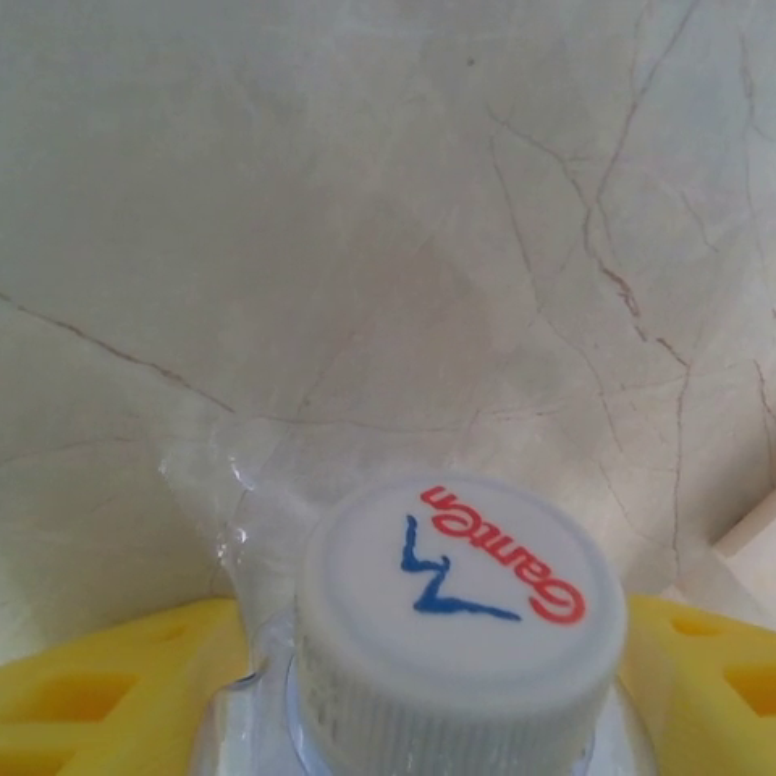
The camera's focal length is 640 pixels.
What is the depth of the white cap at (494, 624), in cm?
7.1
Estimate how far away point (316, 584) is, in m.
0.070
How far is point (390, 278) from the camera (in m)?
0.074
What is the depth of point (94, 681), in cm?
7.0
